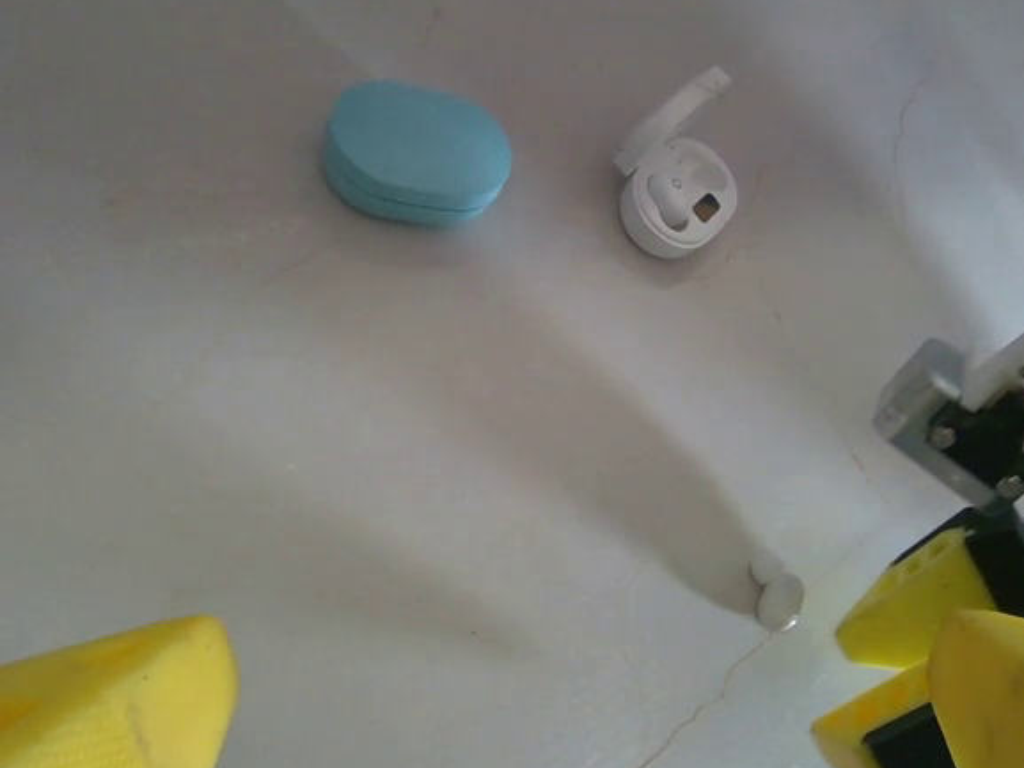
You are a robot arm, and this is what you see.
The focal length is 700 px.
Q1. Taking the blue charging case seen at x=416, y=155 as the reference point, is the white charging case seen at x=700, y=178 to the right or to the left in the picture?
(A) right
(B) left
A1. A

Q2. width of the blue charging case seen at x=416, y=155 more than 30 millimeters?
(A) No
(B) Yes
A2. B

